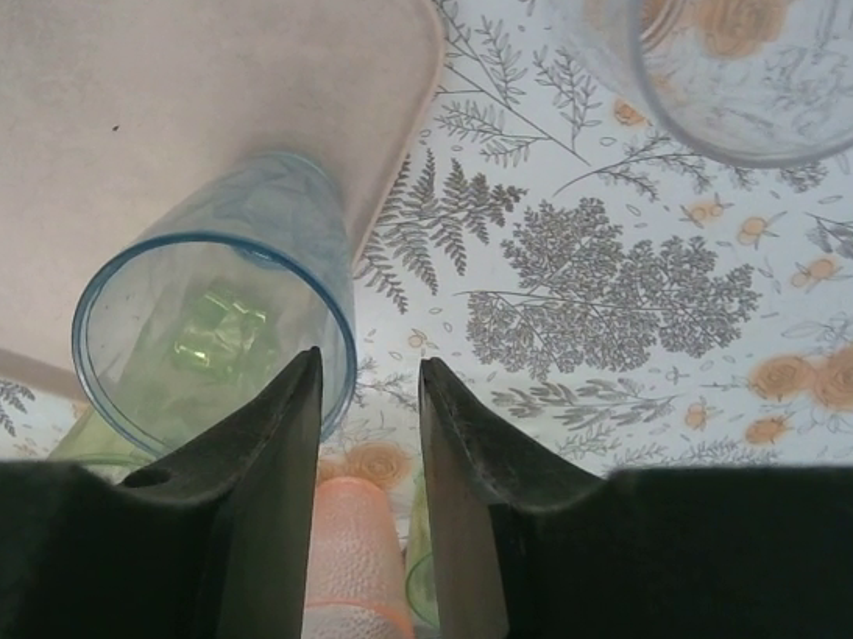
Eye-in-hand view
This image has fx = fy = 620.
What direction, left or right, puts the gripper in line with the pale pink tray at pixel [78, 69]? Answer: Left
What's the range from the camera to the pale pink tray at pixel [78, 69]? Answer: About 0.276 m
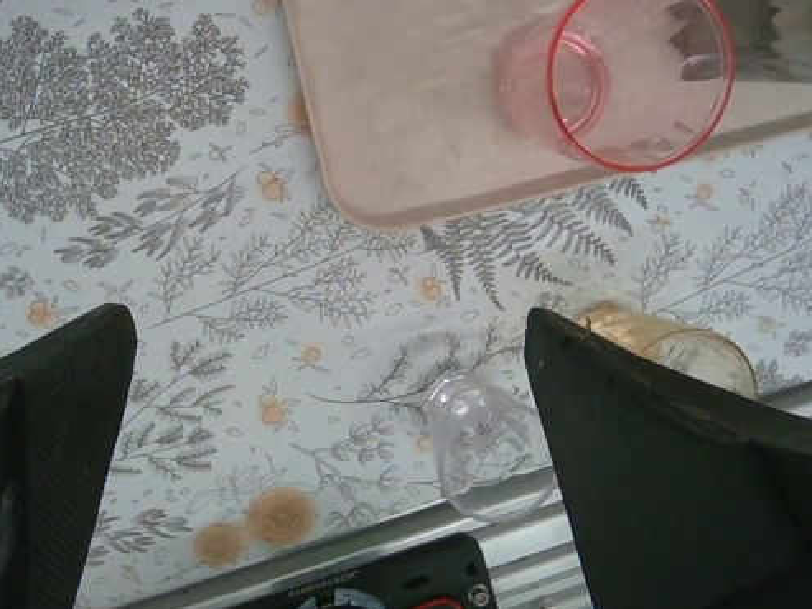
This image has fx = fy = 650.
What direction, left or right, puts the gripper in line with the floral table cloth at pixel [55, 125]? Answer: Left
What's the range from the camera to the pink-rimmed tumbler at pixel [618, 81]? Answer: About 0.352 m
